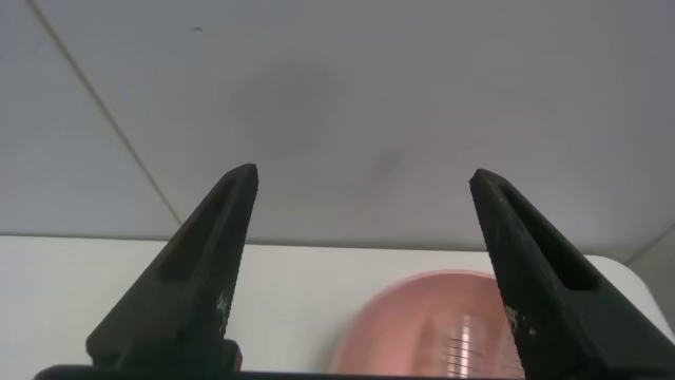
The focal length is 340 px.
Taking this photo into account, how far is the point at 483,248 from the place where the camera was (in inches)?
11.69

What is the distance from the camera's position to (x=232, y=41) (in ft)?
0.54

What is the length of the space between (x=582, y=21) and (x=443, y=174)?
0.11m

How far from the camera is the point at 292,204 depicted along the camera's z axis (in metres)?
0.27

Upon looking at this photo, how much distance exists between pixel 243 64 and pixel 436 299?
18.0 cm

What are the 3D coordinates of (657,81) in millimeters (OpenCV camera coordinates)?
(162, -56, 170)

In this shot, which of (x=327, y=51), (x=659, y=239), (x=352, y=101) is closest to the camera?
(x=327, y=51)

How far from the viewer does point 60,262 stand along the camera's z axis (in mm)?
302

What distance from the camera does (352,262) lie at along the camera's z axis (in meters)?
0.29

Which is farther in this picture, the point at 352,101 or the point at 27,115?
the point at 27,115

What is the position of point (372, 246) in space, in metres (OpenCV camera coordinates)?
(0.033, 0.046, 0.304)

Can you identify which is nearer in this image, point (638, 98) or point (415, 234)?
point (638, 98)

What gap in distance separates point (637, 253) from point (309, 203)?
0.942 feet

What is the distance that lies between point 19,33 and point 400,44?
18.7 cm

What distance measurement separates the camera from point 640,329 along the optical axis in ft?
0.22

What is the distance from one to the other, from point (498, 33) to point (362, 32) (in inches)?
2.43

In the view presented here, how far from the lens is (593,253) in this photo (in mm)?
296

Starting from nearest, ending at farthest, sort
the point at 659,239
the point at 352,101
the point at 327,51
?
1. the point at 327,51
2. the point at 352,101
3. the point at 659,239

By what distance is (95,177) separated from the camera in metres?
0.25

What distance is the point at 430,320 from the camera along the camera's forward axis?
0.737ft

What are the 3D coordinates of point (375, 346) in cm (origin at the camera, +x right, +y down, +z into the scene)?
(2.5, 9.2, 20.6)

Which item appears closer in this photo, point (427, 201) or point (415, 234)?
point (427, 201)

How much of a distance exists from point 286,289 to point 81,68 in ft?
0.65
